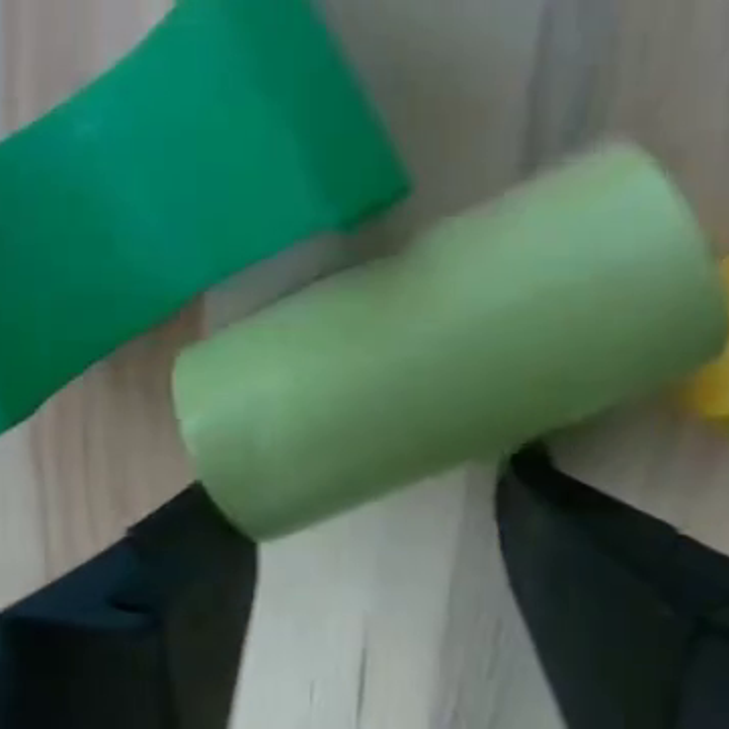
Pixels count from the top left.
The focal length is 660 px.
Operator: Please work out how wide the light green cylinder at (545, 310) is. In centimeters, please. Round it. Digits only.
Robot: 3
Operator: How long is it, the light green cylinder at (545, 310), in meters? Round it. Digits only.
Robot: 0.06
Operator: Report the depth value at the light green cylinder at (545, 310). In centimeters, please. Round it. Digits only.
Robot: 7
